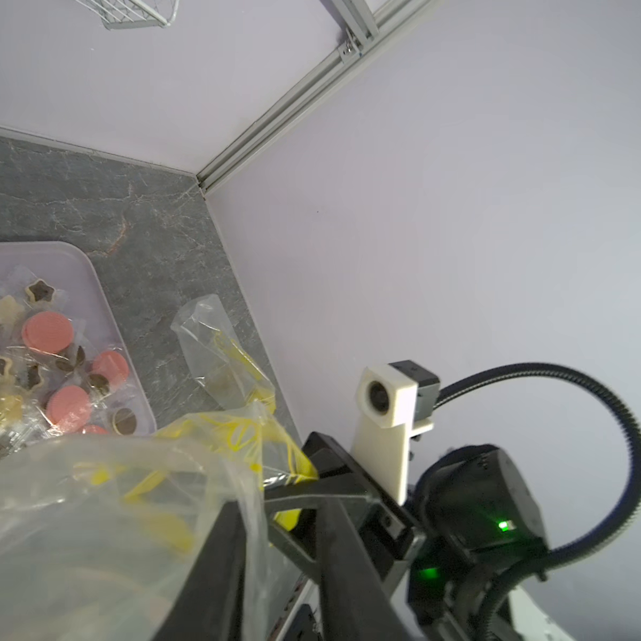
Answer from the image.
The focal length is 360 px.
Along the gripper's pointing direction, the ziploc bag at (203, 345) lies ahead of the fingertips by 15.0 in.
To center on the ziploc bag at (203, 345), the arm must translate left.
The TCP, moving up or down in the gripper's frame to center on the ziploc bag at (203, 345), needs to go 7.2 in down.
